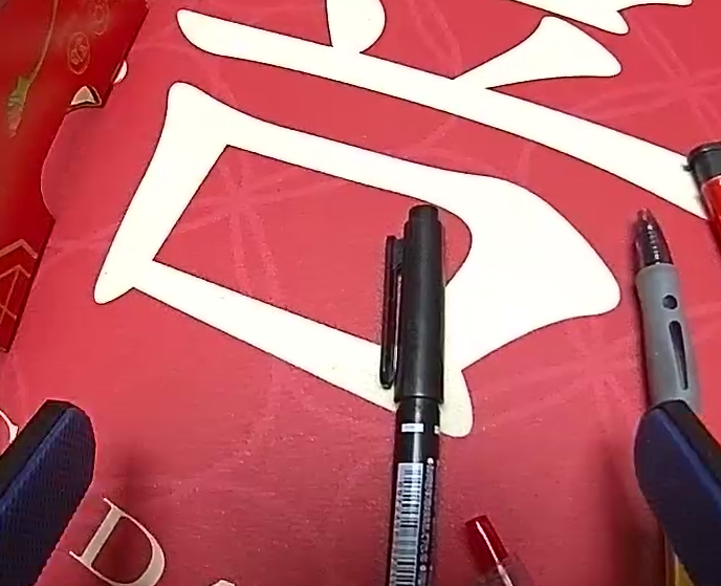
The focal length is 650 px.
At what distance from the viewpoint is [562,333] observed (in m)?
0.144

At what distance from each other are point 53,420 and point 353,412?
0.211 ft

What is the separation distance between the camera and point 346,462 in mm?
135

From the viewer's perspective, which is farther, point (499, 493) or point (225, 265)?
point (225, 265)

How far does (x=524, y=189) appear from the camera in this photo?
0.525 ft

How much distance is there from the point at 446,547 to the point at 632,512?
41mm

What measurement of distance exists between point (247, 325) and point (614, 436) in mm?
88

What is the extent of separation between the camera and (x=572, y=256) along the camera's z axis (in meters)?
0.152

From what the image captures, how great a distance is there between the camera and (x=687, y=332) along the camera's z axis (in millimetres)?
131

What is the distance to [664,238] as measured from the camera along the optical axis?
15.3 cm

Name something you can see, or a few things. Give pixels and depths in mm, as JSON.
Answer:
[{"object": "black marker pen", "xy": [409, 503], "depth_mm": 123}]

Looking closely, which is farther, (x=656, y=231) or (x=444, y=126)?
(x=444, y=126)

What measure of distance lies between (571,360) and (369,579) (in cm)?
6.6

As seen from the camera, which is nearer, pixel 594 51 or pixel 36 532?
pixel 36 532

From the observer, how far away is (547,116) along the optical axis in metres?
0.169

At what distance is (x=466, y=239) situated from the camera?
0.155 meters

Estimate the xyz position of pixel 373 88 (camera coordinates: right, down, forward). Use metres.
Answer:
(0.004, -0.058, 0.176)

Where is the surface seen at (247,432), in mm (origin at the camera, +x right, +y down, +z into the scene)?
(-25, 31, 139)
